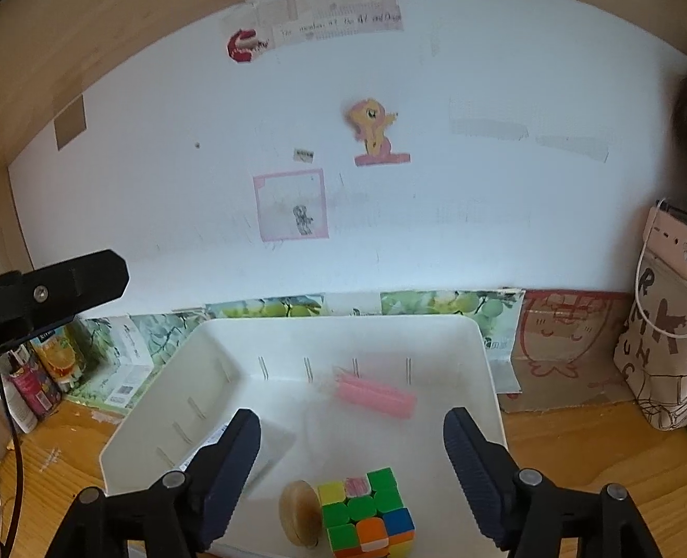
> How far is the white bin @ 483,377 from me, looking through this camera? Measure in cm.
Approximately 23.3cm.
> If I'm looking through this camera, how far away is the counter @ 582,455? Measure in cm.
Somewhere near 21.1cm.
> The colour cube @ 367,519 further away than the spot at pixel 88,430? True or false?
false
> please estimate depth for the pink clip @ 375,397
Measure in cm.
31.2cm, roughly.
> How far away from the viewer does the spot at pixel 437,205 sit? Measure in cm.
Approximately 29.4cm.
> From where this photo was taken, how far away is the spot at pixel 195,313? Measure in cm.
Around 37.7cm.
